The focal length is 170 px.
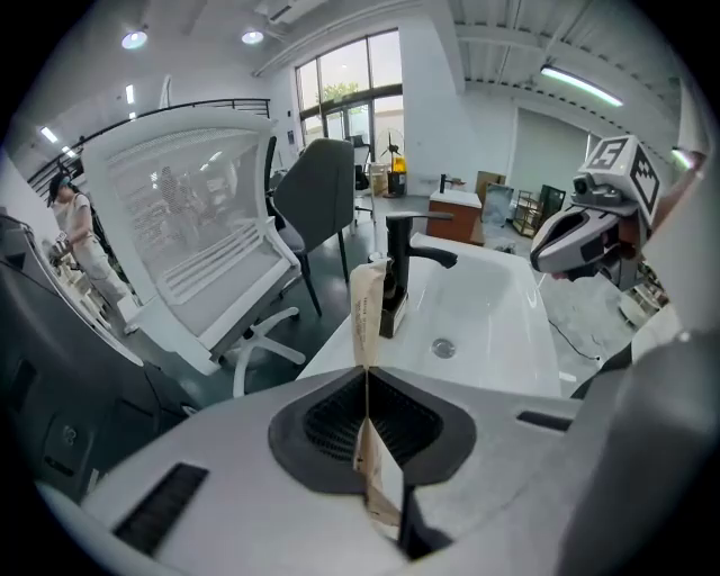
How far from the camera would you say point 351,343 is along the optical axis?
0.27 metres

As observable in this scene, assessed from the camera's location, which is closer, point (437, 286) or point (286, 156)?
point (437, 286)

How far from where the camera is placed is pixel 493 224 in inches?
118.01

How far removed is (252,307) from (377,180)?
14.016 ft

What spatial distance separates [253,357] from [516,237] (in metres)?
4.07

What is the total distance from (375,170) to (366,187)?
7.889 feet

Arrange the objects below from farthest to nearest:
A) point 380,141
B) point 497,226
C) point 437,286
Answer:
point 380,141 → point 497,226 → point 437,286

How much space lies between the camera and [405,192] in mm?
3792

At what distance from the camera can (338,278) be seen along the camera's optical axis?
1.22 metres

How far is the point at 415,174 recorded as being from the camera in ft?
11.29

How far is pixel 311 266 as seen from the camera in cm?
137.0

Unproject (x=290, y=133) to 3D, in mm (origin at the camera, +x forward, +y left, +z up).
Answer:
(3772, 2112, 4437)

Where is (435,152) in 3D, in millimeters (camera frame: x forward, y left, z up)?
(2953, -1574, 2852)

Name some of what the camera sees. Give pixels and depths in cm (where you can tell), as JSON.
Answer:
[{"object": "flat tan paper sachet", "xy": [367, 321]}, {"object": "white mesh-backed chair", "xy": [191, 241]}, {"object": "dark grey office chair", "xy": [316, 191], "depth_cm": 55.4}]

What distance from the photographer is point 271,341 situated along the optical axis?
66.5 cm

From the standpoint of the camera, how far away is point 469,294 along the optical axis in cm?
37.5

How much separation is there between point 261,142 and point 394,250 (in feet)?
1.52

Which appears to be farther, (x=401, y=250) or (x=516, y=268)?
(x=516, y=268)
